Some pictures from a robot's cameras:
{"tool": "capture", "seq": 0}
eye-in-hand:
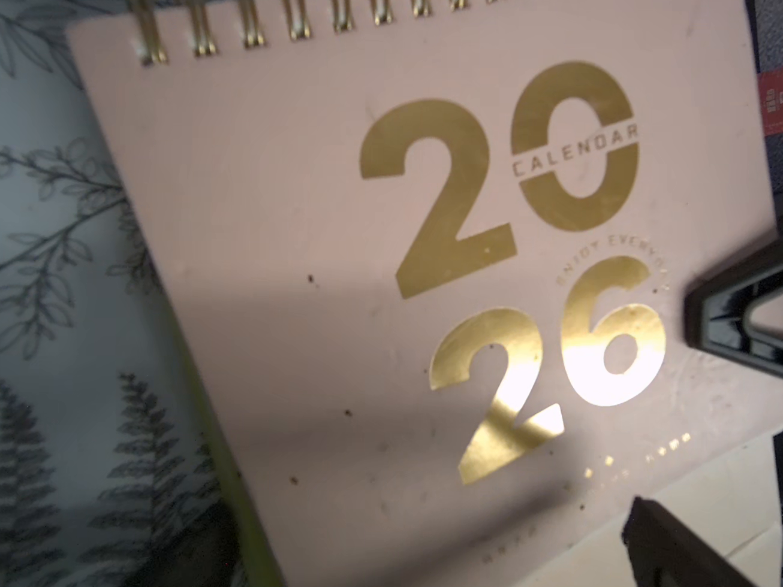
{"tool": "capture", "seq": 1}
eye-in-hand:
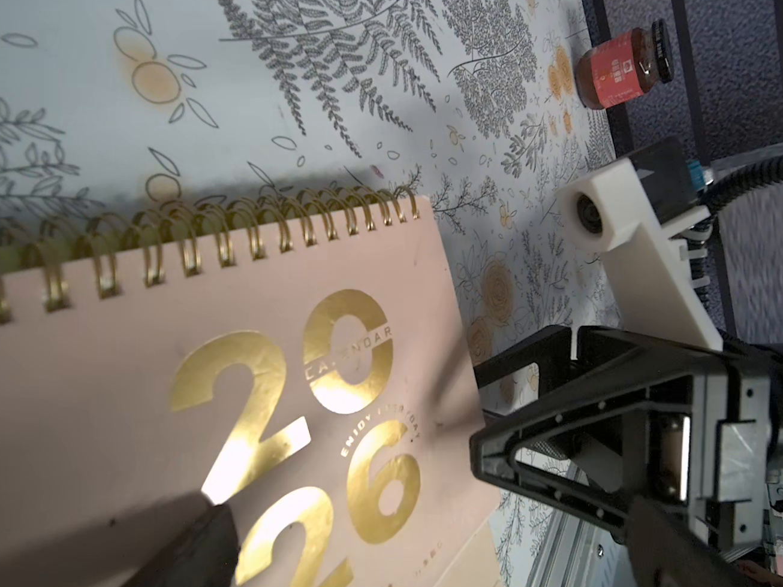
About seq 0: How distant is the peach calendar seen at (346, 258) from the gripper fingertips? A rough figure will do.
Roughly 6 cm
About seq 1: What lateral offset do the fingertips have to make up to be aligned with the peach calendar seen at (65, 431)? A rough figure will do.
7 cm to the left
